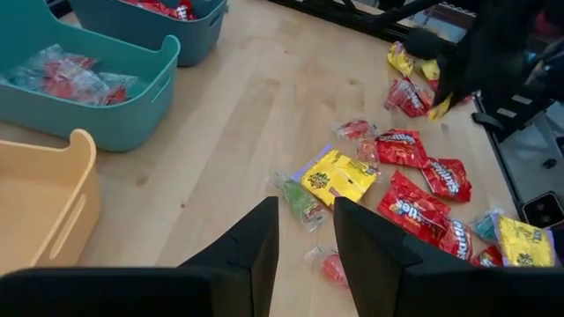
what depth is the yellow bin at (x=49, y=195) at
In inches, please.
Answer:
Depth: 10.1 in.
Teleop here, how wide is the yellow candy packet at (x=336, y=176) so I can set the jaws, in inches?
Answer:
Around 3.0 in, I'd say.
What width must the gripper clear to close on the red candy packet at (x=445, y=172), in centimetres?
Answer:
Somewhere near 6.3 cm.
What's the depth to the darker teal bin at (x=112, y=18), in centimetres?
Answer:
36.7 cm or so.
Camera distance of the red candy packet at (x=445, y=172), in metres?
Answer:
It's about 0.392 m away.
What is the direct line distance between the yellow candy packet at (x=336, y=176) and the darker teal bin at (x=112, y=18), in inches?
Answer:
About 13.9 in, straight-line.
